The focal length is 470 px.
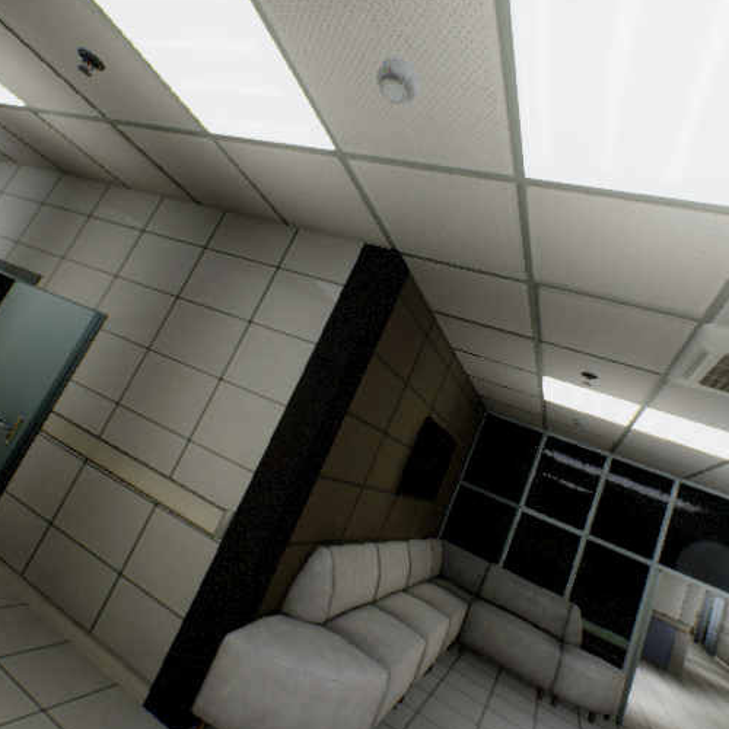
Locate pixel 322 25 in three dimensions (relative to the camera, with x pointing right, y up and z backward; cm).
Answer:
(-15, 129, -176)

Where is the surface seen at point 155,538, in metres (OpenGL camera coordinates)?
(-1.42, -1.19, -3.37)

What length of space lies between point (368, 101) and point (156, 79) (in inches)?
54.1

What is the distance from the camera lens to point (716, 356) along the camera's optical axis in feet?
8.68

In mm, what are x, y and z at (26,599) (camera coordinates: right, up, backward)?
(-2377, -1667, -3578)

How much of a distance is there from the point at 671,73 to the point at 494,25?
0.56 meters

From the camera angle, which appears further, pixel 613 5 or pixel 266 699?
pixel 266 699

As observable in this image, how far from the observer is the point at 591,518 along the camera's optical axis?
670 centimetres

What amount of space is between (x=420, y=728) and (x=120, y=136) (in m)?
5.28

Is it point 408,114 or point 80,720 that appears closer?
point 408,114

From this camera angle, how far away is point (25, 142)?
4.77 m

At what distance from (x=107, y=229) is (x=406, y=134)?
3.72 meters

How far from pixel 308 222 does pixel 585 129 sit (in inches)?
91.3

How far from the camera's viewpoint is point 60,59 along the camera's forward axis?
115 inches

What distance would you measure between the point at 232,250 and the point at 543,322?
8.56 ft

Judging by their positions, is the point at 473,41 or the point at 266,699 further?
the point at 266,699

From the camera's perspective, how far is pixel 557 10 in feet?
4.29

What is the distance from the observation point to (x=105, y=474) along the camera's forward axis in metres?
3.72

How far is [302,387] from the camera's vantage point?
3300 millimetres

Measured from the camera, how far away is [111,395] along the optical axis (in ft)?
13.0

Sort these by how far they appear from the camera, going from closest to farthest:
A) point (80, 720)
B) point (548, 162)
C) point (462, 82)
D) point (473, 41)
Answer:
point (473, 41) → point (462, 82) → point (548, 162) → point (80, 720)

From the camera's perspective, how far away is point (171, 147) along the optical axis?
341cm

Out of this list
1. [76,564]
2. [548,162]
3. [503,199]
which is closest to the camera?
[548,162]
